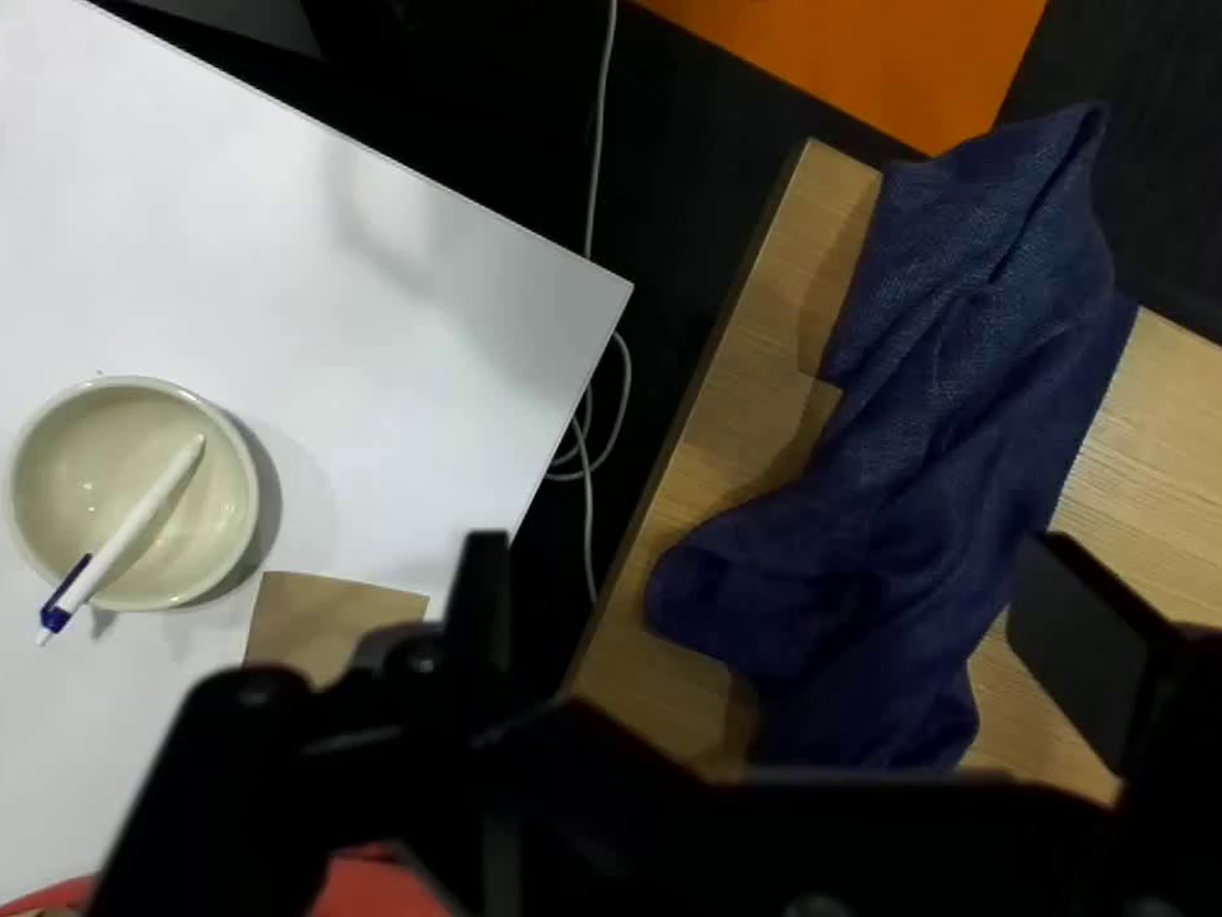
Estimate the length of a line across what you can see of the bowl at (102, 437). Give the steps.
Physical size ≈ 13.2 cm
Edges: (131, 377), (131, 610)
Size in the image = 610 - 377 = 233 px
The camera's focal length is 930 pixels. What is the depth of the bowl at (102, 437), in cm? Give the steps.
Depth = focal length × physical size / size in the image = 930 × 13.2 / 233 = 52.7 cm
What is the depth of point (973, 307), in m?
0.633
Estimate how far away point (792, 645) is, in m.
0.649
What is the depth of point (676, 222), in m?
1.431
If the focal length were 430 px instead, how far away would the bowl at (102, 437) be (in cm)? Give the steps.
Depth = focal length × physical size / size in the image = 430 × 13.2 / 233 = 24.4 cm
